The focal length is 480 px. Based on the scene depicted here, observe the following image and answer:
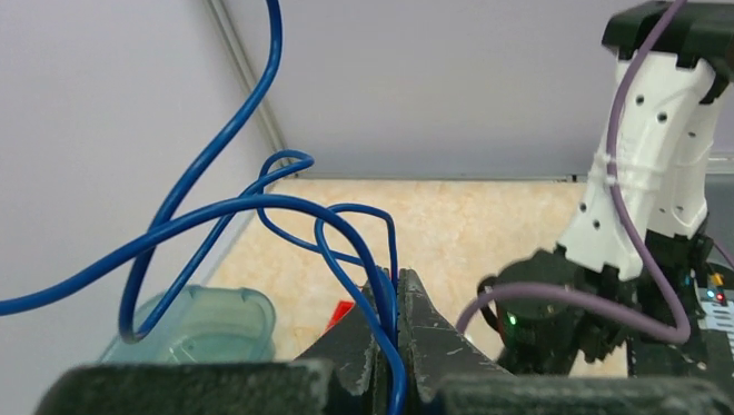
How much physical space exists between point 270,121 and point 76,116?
44.1 cm

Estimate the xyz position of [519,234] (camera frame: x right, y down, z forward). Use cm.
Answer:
(25.8, 4.5, 79.6)

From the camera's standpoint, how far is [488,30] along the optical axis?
803 mm

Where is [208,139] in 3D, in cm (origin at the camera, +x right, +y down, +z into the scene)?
(-30.2, -12.9, 94.0)

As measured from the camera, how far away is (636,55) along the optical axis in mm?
359

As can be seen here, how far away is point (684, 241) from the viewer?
52.3 centimetres

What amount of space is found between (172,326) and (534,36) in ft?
2.500

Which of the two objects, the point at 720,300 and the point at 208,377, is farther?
the point at 720,300

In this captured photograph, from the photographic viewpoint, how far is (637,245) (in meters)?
0.365

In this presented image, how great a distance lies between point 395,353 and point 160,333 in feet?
2.618

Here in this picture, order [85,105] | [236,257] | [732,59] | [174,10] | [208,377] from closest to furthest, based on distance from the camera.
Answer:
[208,377] → [732,59] → [85,105] → [174,10] → [236,257]

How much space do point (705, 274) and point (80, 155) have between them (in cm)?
90.1

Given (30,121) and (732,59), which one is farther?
(30,121)

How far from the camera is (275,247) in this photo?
36.82 inches

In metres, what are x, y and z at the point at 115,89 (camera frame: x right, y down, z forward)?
(-0.382, -0.179, 0.752)

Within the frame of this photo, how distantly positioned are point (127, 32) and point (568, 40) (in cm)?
70.0

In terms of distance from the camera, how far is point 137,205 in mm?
798

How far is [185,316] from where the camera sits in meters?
0.800

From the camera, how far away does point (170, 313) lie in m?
0.789

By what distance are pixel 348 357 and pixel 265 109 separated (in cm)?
103.6

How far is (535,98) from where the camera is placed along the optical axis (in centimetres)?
85.4

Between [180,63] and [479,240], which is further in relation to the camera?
[180,63]

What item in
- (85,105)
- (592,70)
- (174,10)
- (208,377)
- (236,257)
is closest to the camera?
(208,377)
